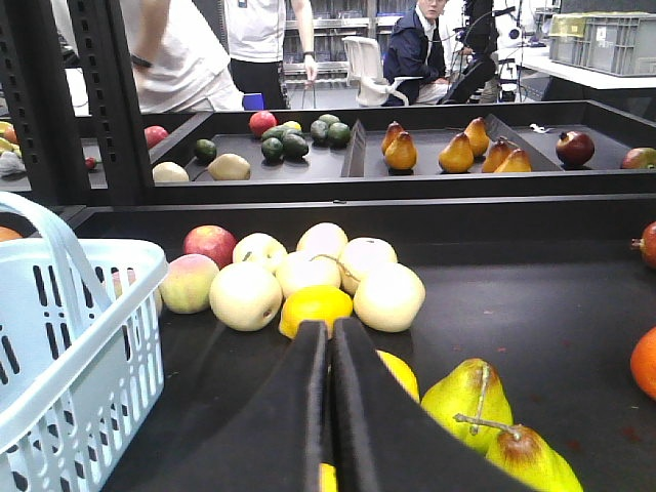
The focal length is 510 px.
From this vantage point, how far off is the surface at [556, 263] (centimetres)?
Approximately 75.5cm.

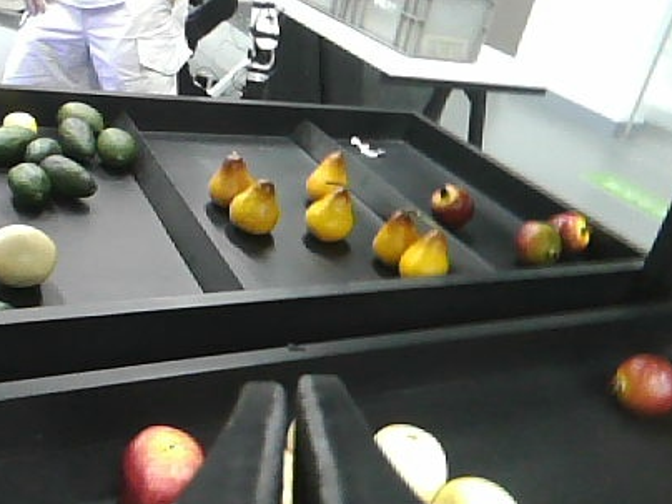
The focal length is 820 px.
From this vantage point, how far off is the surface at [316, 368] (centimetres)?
Approximately 87.1cm.

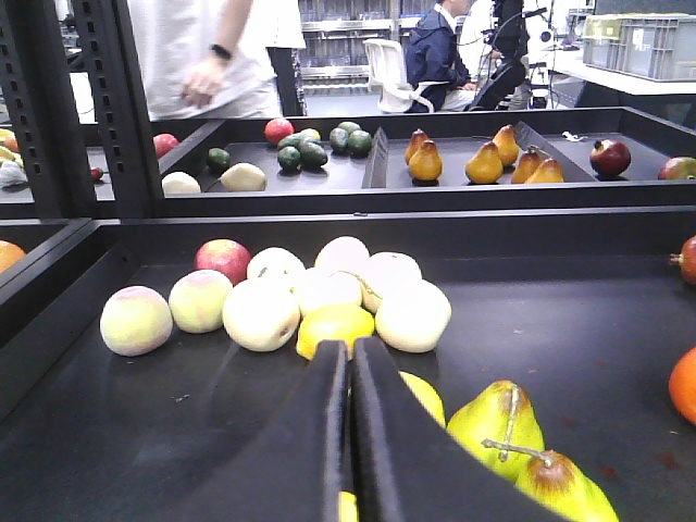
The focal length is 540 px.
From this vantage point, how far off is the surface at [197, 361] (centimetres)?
Approximately 61.1cm.

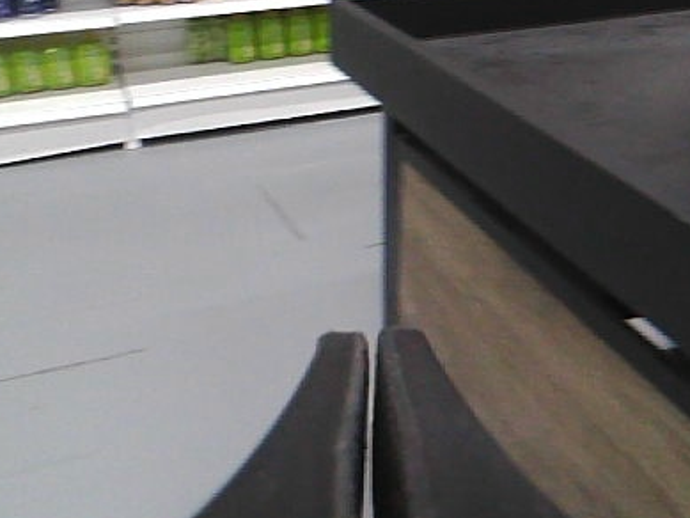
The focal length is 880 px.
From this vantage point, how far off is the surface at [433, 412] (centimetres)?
Approximately 9.5cm.

